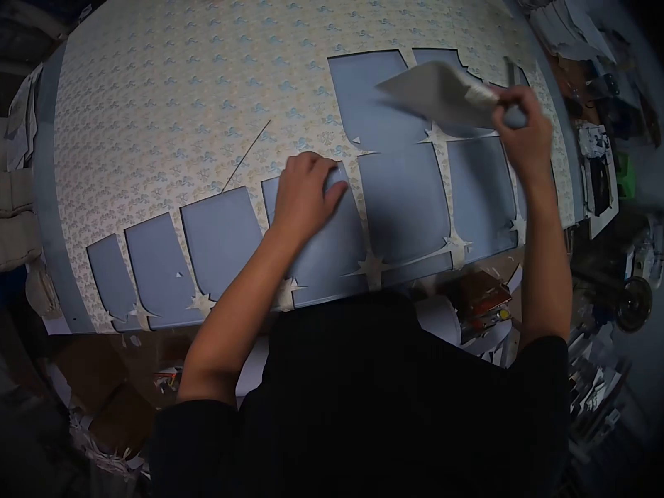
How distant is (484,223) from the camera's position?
489mm

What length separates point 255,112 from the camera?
42.0cm

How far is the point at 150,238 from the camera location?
46.2 cm

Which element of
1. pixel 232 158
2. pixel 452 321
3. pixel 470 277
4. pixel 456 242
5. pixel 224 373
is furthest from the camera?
pixel 470 277

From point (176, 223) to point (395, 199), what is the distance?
443 mm

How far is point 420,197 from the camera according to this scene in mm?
472

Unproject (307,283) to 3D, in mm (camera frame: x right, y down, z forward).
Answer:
(-48, 70, 504)

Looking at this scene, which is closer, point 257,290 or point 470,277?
point 257,290

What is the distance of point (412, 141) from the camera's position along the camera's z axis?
0.45 m

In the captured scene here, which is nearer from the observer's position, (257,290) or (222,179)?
(257,290)

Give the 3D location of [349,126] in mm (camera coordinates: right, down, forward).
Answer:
(36, -228, 438)

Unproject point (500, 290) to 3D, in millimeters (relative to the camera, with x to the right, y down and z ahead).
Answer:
(957, 232, 1201)

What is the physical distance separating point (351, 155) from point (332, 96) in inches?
4.86

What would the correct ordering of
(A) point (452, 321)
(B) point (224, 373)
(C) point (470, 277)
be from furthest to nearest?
(C) point (470, 277), (A) point (452, 321), (B) point (224, 373)

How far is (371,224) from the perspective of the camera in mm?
472

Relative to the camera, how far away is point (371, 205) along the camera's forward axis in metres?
0.47

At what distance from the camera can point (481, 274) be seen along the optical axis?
130.7 cm

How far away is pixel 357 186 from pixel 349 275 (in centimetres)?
16.9

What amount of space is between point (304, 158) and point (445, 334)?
41.53 inches

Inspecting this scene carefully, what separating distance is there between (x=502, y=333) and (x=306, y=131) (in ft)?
5.66

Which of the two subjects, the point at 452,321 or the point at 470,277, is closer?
the point at 452,321

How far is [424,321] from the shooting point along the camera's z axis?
107.1 cm

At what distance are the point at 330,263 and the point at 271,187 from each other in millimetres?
183
